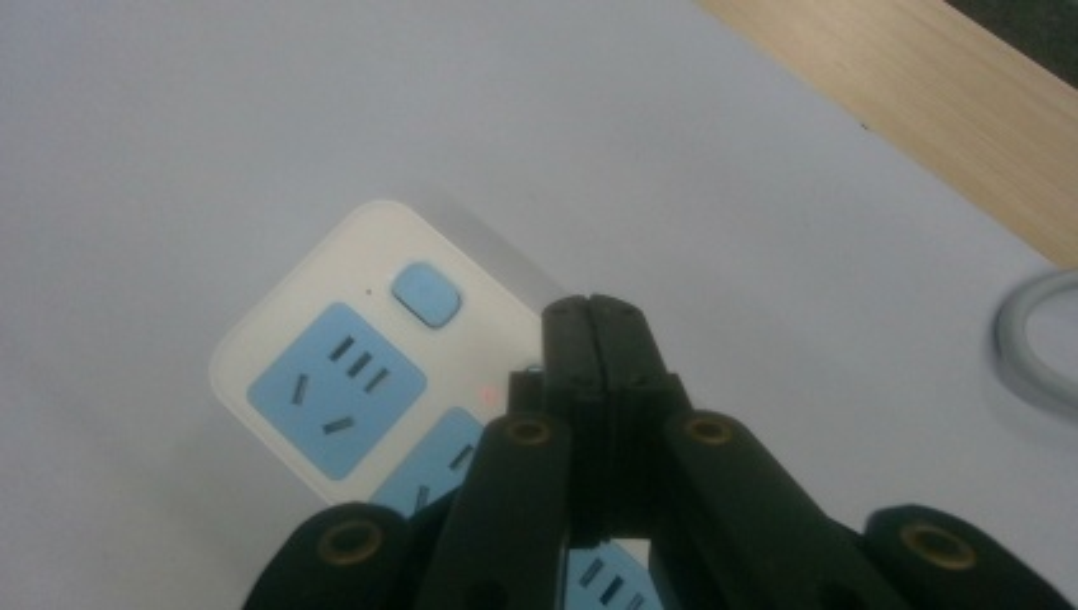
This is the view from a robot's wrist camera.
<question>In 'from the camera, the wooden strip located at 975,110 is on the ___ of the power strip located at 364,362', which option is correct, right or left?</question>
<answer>Right.</answer>
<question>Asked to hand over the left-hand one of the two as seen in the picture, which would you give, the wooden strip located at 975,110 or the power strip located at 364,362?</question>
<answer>The power strip.</answer>
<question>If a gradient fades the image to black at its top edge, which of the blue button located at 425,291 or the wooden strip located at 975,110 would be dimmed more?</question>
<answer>The wooden strip.</answer>
